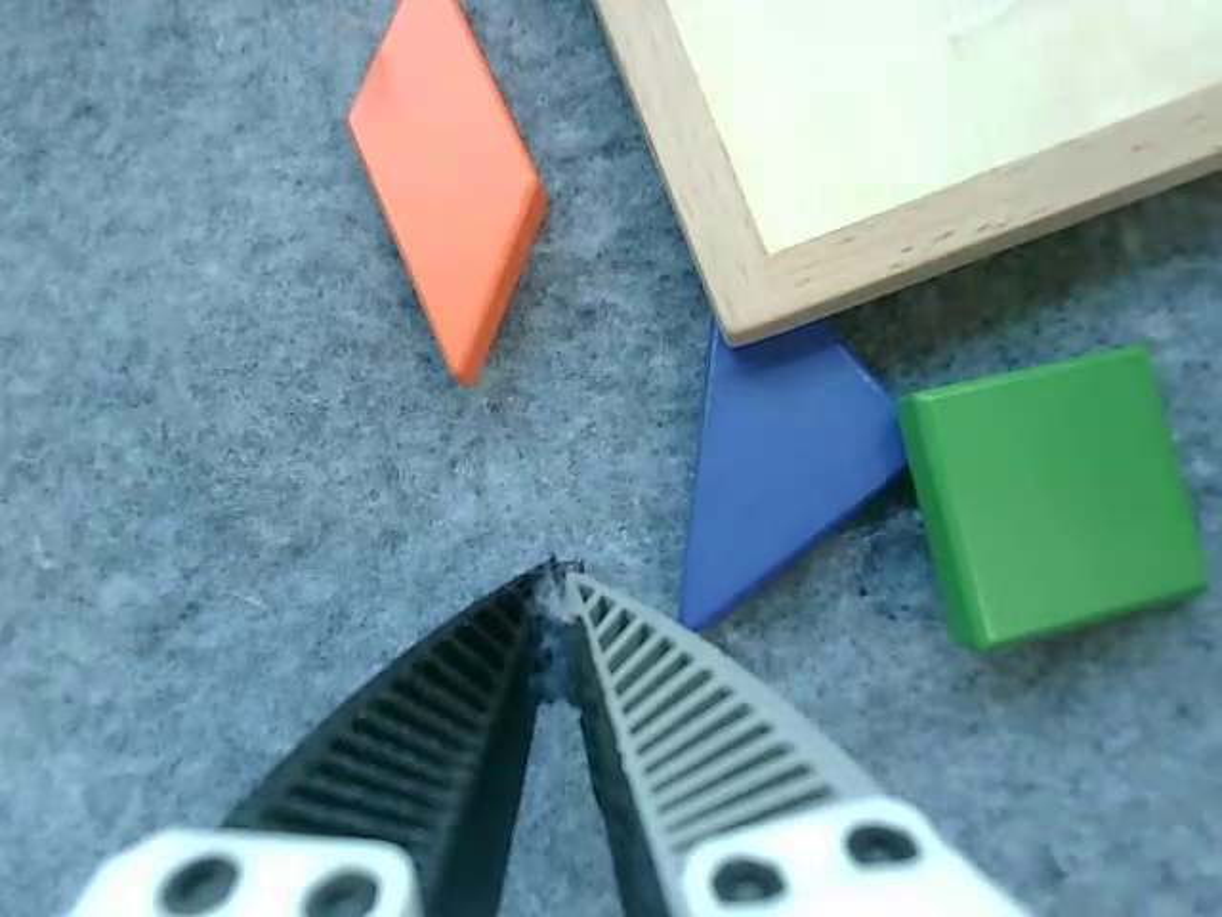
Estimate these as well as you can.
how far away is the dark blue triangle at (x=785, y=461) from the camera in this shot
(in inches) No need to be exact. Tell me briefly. The dark blue triangle at (x=785, y=461) is at a depth of 5in.
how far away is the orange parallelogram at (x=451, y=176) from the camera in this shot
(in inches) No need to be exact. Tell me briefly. The orange parallelogram at (x=451, y=176) is at a depth of 5in.
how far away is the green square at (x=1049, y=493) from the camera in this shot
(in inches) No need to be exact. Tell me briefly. The green square at (x=1049, y=493) is at a depth of 4in.
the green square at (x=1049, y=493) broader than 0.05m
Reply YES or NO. NO
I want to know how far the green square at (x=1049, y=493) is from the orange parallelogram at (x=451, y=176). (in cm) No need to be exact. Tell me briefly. The Euclidean distance from the green square at (x=1049, y=493) to the orange parallelogram at (x=451, y=176) measures 10cm.
